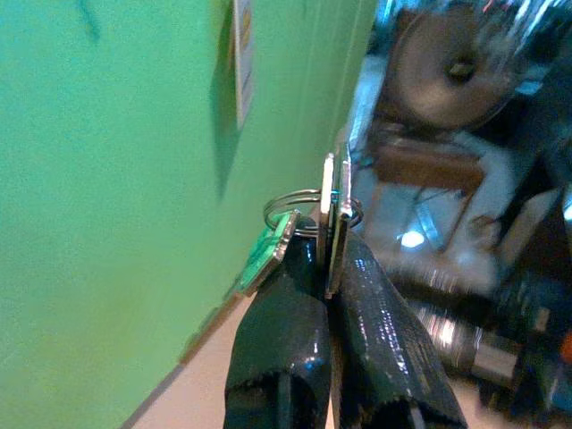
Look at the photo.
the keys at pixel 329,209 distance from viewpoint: 7.3 cm
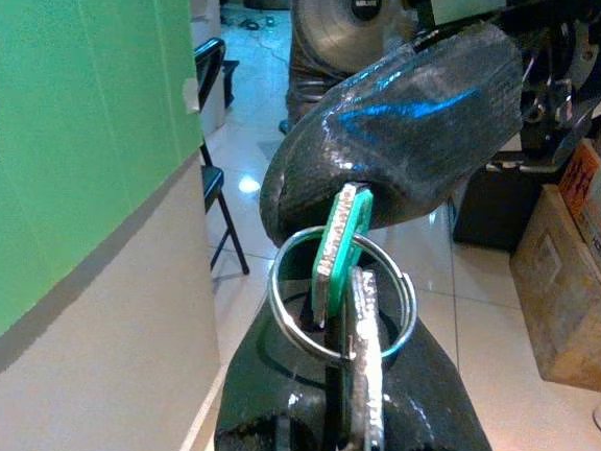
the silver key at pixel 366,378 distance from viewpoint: 6.2 cm
